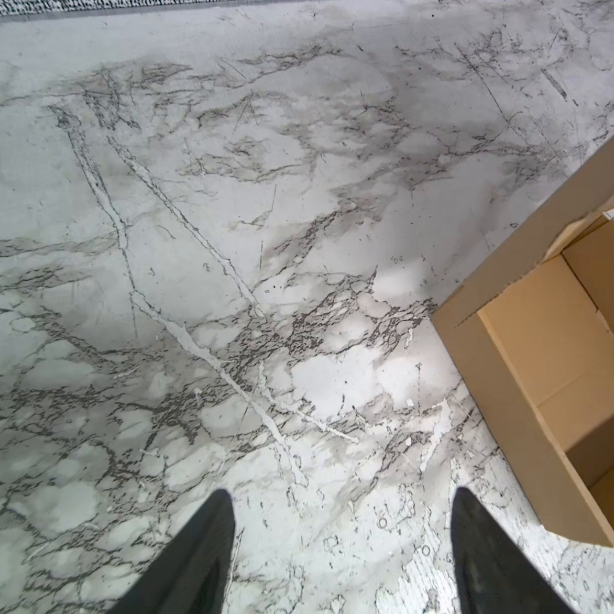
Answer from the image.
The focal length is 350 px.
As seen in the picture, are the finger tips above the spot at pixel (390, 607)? yes
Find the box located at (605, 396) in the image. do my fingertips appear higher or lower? lower
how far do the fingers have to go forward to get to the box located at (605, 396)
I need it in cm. roughly 15.5 cm
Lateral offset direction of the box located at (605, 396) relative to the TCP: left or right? right
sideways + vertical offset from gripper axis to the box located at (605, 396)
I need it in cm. 21.2 cm right, 9.5 cm down
